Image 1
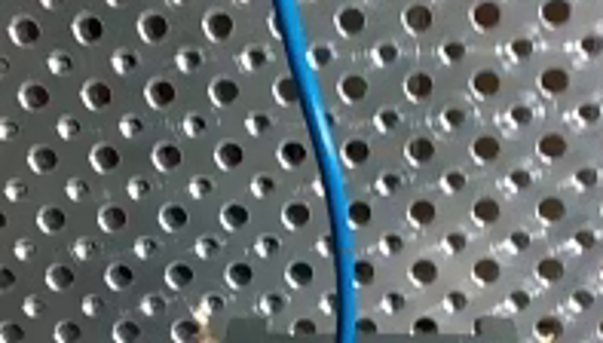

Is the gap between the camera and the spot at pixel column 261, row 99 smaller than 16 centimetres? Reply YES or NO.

NO

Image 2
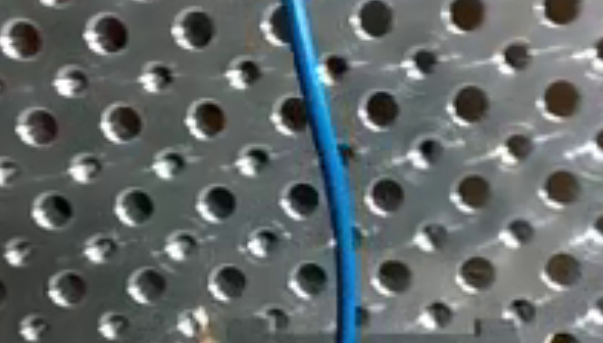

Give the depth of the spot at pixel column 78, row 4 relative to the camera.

The spot at pixel column 78, row 4 sits about 21.3 centimetres away.

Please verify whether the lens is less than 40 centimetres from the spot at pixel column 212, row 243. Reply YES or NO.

YES

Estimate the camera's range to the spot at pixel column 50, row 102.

Approximately 21.9 centimetres.

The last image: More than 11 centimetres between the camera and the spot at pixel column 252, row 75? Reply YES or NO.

YES

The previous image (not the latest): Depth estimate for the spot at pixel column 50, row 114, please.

29.8 centimetres from the camera.

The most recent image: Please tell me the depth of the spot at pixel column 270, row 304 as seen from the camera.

Close to 22.4 centimetres.

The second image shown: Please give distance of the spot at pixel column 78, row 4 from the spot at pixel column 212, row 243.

6.2 centimetres

